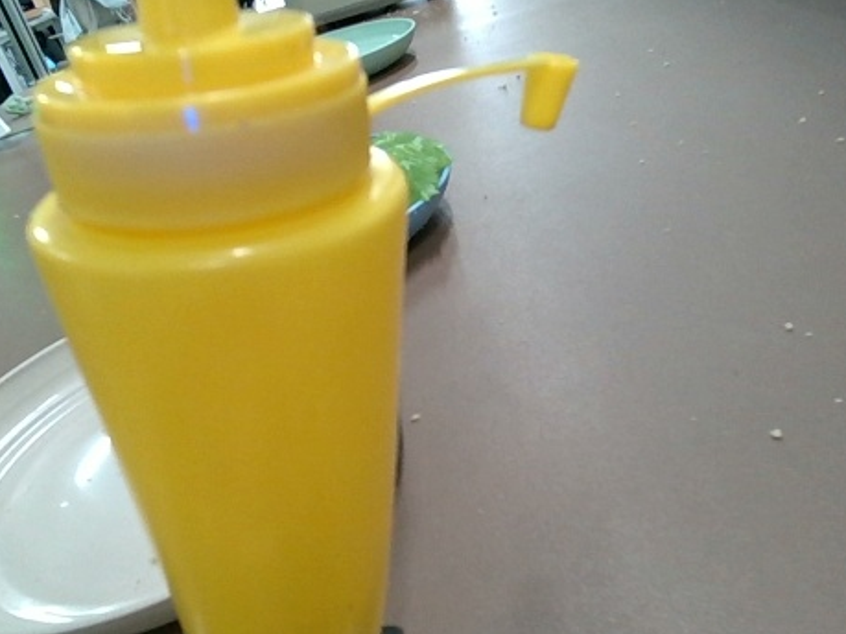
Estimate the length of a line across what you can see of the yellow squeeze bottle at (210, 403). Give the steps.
Real span ≈ 3.6 cm
Endpoints: (94, 399), (396, 410)
Span in the image = √((396 - 94)² + (410 - 399)²) = 302 px
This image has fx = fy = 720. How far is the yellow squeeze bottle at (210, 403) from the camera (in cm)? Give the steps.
Distance from the camera = focal length × real span / span in the image = 720 × 3.6 / 302 = 8.6 cm
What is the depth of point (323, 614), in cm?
10.0
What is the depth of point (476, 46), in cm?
71.1
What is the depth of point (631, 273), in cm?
30.2
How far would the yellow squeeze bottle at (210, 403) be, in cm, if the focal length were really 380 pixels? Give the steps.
Distance from the camera = focal length × real span / span in the image = 380 × 3.6 / 302 = 4.5 cm
